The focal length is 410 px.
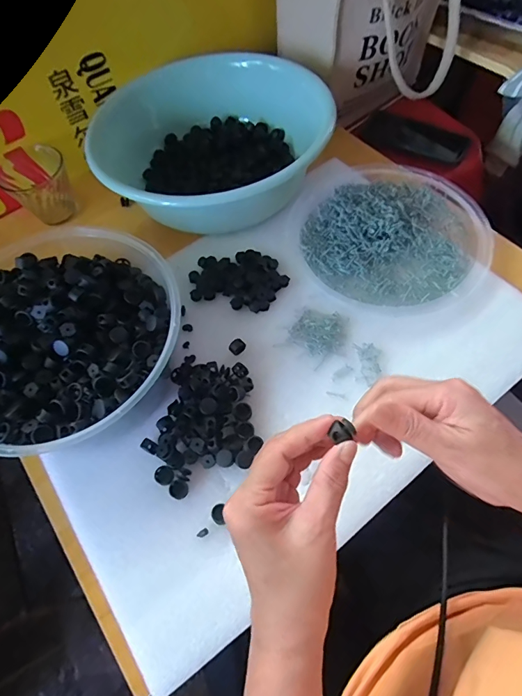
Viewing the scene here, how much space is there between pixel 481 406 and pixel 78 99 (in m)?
0.63

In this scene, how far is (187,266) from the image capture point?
1.734 feet

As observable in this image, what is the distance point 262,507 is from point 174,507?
0.18 m

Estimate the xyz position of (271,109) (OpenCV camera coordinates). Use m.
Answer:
(0.016, -0.358, 0.615)

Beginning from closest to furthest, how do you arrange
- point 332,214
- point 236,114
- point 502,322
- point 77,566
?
point 77,566 → point 502,322 → point 332,214 → point 236,114

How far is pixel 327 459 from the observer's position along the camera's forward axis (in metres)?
0.27

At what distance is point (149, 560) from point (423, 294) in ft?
1.33

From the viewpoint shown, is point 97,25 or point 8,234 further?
point 97,25

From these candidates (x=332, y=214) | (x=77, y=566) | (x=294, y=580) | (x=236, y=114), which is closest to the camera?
(x=294, y=580)

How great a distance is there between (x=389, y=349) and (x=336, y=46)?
0.45 m

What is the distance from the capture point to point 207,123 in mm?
648

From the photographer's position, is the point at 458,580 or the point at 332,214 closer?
the point at 458,580

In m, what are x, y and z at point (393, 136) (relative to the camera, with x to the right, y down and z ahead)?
(0.257, -0.409, 0.791)

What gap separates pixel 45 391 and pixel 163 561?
195 millimetres

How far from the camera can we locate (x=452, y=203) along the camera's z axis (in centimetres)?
54.1

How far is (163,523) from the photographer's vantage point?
39.4 cm

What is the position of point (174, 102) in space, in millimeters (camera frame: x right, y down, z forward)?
(-130, -369, 615)

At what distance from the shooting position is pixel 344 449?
0.877 ft

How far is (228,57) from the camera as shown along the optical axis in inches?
22.51

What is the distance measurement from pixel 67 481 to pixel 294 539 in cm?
27.3

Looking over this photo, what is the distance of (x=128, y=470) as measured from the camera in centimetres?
41.3

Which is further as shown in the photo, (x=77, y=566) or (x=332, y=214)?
(x=332, y=214)

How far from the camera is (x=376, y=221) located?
51.7 cm
